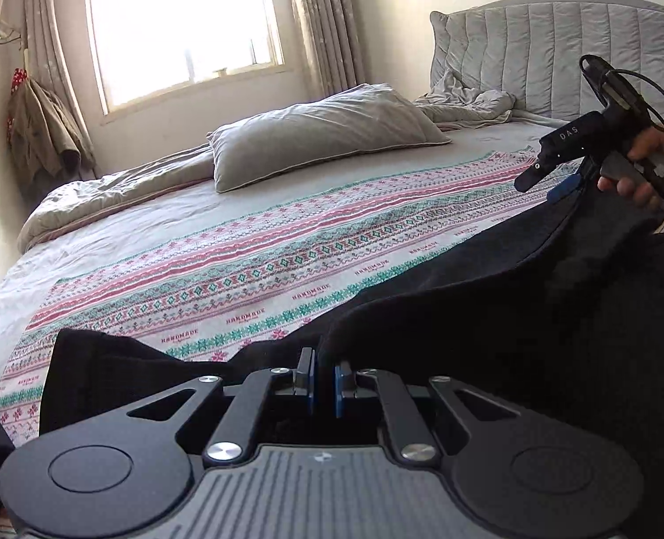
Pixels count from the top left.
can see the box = false
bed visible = true
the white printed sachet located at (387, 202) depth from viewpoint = no white printed sachet in this image
